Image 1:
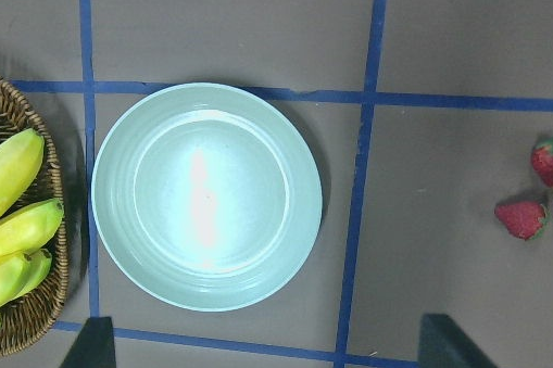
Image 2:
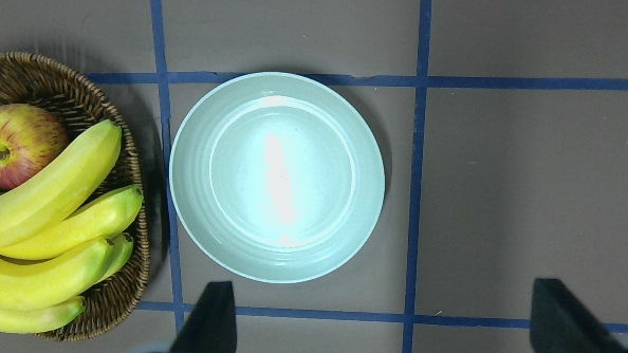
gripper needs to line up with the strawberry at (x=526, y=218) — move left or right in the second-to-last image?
right
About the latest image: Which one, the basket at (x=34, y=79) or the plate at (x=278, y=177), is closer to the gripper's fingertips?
the plate
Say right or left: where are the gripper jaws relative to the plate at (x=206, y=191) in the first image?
right
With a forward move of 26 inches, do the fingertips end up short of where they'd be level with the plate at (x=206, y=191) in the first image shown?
no
